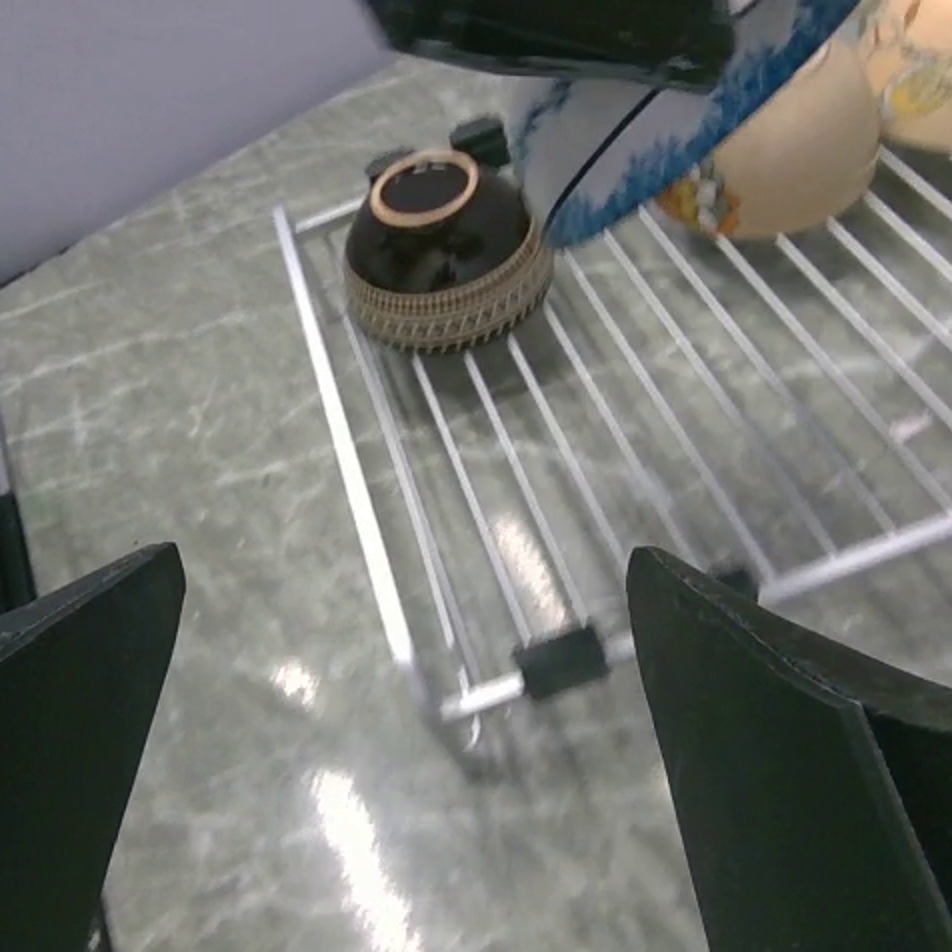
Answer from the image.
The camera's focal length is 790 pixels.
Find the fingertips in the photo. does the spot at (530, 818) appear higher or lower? lower
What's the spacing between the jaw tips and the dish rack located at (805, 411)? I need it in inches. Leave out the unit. 11.7
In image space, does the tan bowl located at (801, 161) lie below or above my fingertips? above
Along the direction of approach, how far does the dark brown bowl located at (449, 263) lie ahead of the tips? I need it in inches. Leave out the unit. 9.0
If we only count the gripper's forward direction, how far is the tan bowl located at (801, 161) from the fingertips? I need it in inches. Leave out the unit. 10.2
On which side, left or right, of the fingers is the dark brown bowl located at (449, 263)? right
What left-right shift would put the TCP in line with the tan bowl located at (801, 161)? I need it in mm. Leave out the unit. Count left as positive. -175
